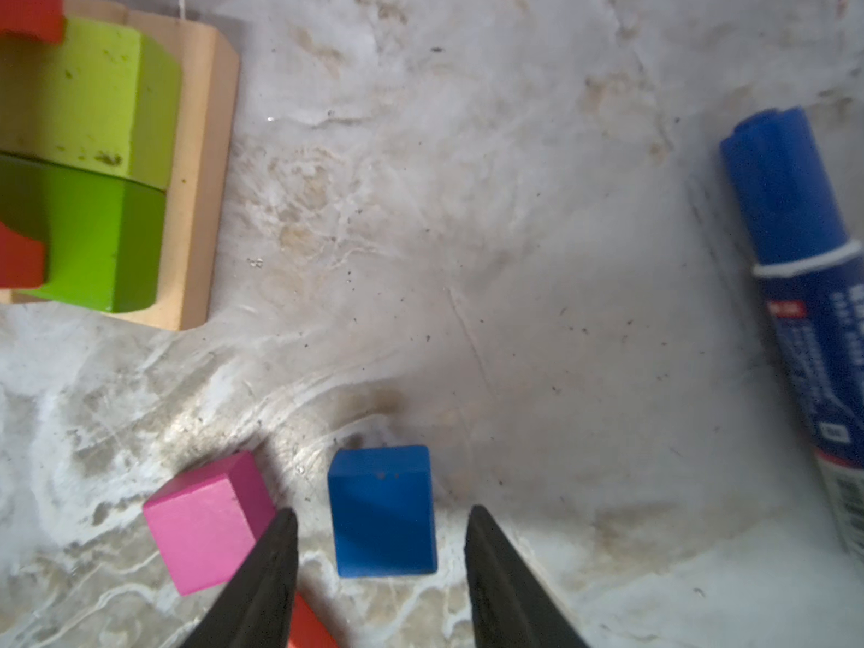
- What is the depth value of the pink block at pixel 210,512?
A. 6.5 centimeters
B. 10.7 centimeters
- B
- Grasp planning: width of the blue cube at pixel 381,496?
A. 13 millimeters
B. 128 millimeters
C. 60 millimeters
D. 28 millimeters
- D
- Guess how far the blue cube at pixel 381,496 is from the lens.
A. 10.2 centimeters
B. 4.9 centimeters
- A
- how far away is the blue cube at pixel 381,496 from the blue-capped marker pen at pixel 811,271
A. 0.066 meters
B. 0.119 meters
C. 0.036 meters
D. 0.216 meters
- B
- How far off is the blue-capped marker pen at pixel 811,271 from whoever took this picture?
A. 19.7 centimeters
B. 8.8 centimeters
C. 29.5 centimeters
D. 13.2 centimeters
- B
